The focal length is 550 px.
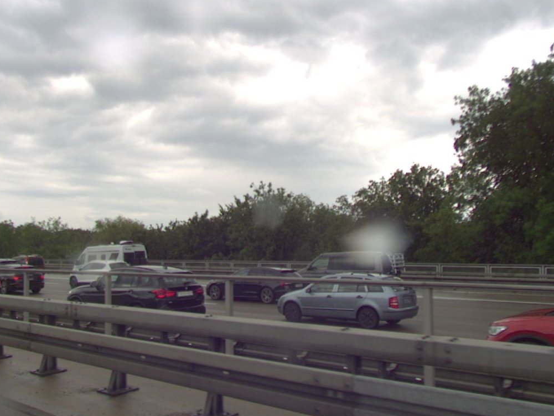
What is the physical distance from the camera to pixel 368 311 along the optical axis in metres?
14.6

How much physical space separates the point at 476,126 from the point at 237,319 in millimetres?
27963

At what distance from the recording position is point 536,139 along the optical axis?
4067 cm

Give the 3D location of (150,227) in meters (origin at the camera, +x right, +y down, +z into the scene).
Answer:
(-14.64, 2.25, 62.67)

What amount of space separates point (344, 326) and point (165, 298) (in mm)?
4966

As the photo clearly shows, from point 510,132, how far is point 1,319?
3830cm

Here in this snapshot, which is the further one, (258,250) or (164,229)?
(164,229)

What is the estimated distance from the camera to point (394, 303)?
1418cm

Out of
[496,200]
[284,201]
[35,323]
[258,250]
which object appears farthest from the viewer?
[284,201]

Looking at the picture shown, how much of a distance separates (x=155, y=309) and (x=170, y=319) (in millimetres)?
449

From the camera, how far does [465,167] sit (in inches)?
1550

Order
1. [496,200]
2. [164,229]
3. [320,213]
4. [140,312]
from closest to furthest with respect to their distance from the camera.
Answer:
1. [140,312]
2. [496,200]
3. [320,213]
4. [164,229]

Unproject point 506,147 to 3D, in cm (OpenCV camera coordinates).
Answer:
(1542, -391, 3881)

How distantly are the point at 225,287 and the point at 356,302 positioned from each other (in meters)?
8.98

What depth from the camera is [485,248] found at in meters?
54.3

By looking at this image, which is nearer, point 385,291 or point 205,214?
point 385,291

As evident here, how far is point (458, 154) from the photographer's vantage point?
4087cm

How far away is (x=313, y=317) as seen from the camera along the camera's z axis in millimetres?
15895

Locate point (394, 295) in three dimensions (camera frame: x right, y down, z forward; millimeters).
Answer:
(2987, 2178, 14220)

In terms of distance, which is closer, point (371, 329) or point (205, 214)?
point (371, 329)

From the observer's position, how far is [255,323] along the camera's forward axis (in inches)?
615

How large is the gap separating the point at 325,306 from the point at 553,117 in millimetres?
29359

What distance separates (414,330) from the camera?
1418cm
